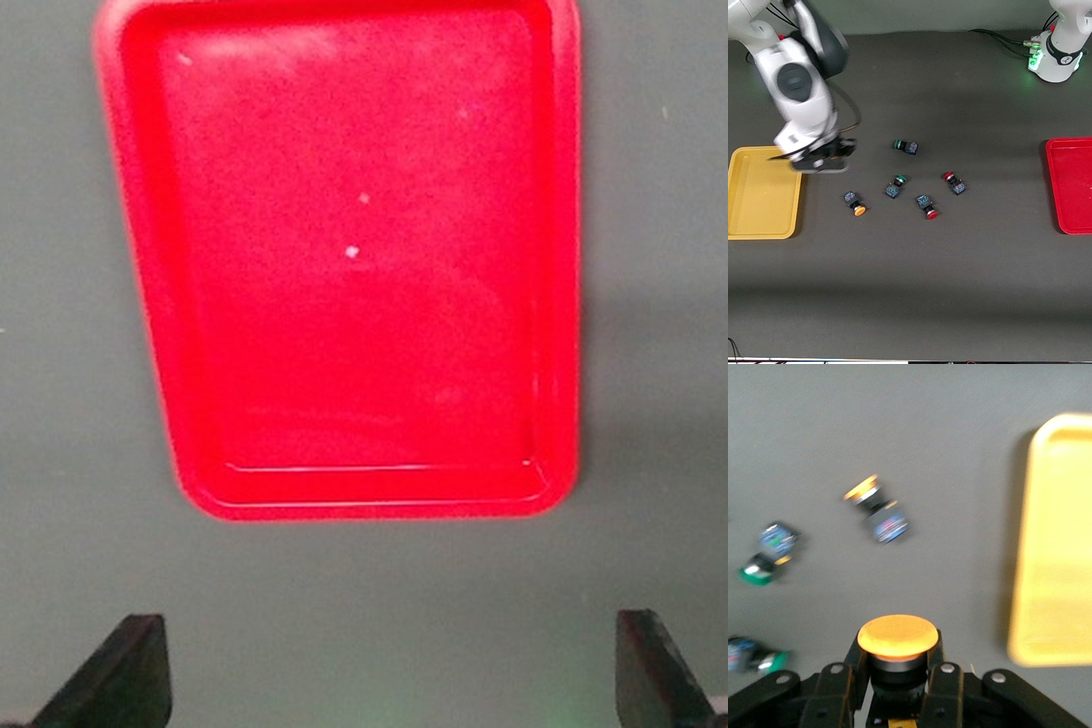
1. Does the red tray located at (359, 246) lie on the left-hand or right-hand side of the gripper?
left
2. How far does the camera sit from the red tray located at (359, 246)? In millimeters, please. Digits only.
479
